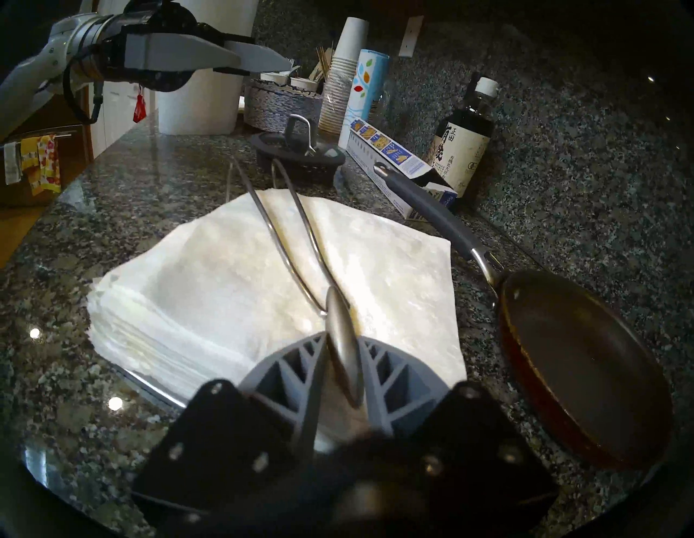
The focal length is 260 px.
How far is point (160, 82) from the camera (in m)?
0.188
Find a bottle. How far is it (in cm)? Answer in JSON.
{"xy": [466, 135], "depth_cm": 35.6}
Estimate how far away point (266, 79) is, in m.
0.761
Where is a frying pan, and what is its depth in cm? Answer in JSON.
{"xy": [589, 376], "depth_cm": 18.6}
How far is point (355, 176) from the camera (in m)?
0.462
